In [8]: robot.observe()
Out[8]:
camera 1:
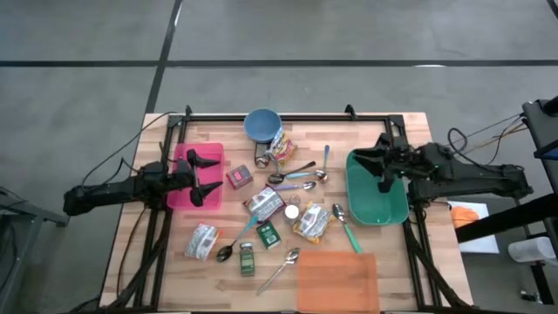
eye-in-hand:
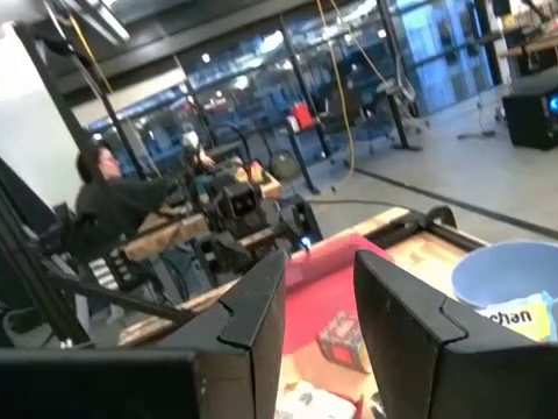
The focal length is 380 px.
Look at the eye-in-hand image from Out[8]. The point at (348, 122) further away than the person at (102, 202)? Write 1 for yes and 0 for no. 1
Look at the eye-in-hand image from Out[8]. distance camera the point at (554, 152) The estimated depth of the point at (554, 152) from the camera is 2.93 m.
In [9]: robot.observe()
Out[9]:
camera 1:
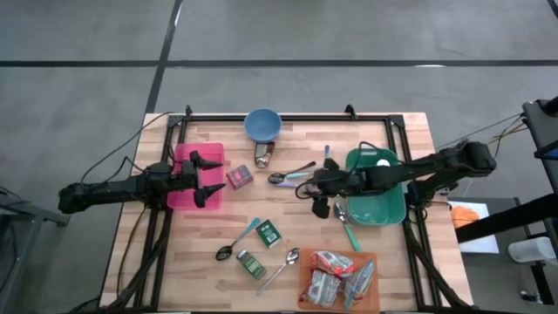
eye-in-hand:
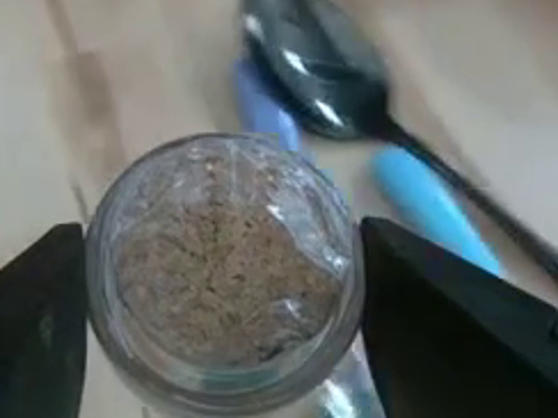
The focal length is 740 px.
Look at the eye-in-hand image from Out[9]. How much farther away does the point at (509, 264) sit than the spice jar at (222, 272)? The distance from the camera to the point at (509, 264) exceeds that to the spice jar at (222, 272) by 0.16 m.
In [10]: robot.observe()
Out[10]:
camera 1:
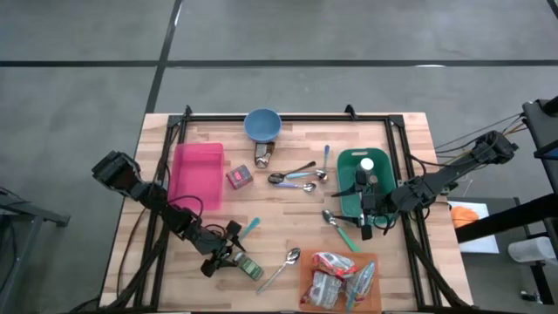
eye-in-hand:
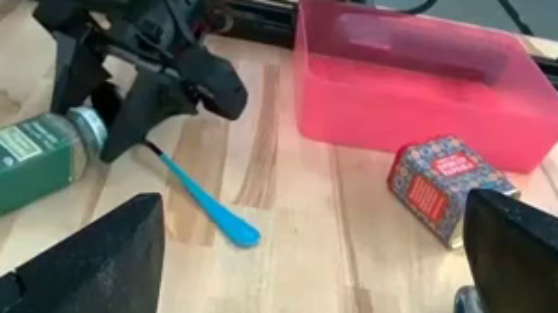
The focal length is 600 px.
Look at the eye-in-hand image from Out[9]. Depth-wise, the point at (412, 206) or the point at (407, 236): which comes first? In the depth comparison of the point at (412, 206) and the point at (407, 236), the closer one is the point at (407, 236).
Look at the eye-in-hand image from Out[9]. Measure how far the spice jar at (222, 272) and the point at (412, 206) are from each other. A straight line from the spice jar at (222, 272) to the point at (412, 206) would be 0.16 m long.
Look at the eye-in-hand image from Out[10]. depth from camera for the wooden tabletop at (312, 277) The distance between the lens and the wooden tabletop at (312, 277) is 0.42 m.
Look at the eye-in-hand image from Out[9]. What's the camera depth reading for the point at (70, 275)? The estimated depth of the point at (70, 275) from the camera is 0.09 m.
